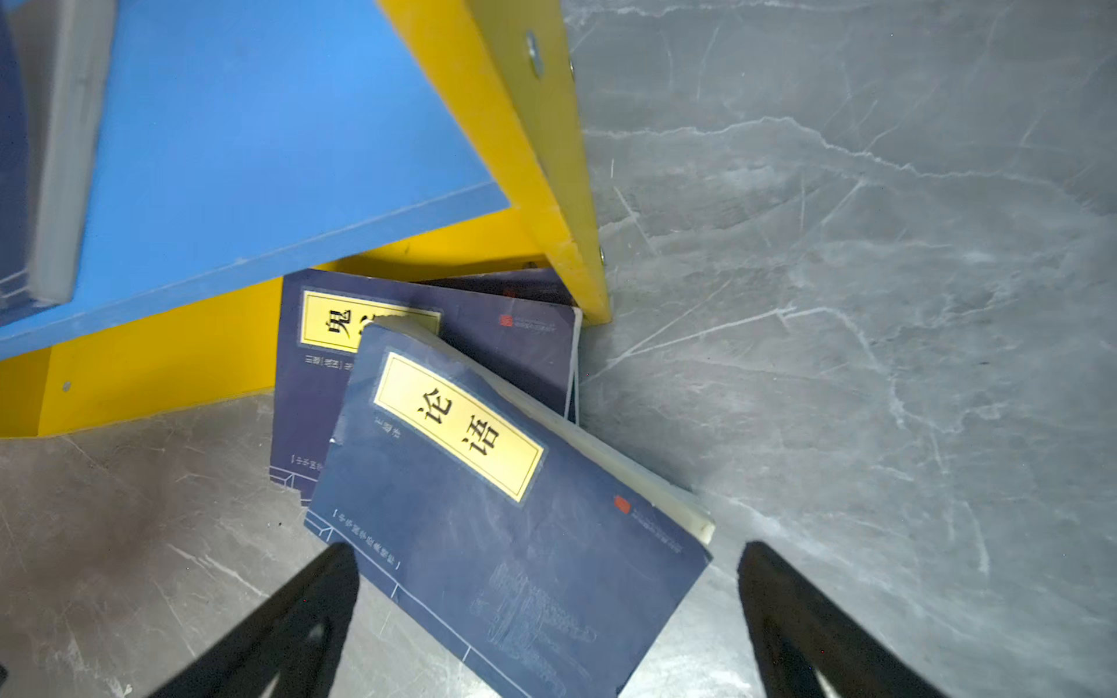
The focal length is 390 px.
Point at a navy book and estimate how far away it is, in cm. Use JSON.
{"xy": [529, 544], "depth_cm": 18.8}
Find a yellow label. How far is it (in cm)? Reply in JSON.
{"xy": [416, 394], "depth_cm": 20.4}
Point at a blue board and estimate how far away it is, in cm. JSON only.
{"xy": [284, 151], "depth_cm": 11.9}
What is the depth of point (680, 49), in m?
0.247
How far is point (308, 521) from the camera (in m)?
0.229
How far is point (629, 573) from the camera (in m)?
0.170
